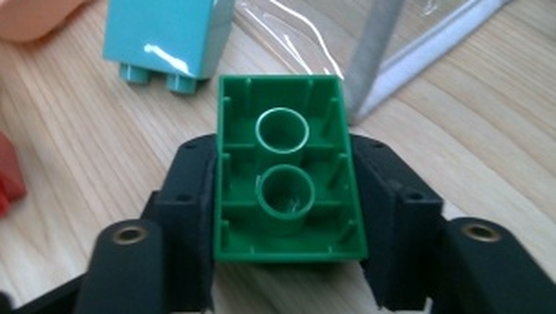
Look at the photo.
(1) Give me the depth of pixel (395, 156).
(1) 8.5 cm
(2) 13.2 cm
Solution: (1)
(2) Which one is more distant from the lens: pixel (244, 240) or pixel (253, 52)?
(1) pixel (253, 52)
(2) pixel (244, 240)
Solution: (1)
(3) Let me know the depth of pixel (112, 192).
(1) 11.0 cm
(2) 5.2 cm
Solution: (1)
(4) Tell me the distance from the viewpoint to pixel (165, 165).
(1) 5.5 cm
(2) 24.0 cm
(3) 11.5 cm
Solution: (3)
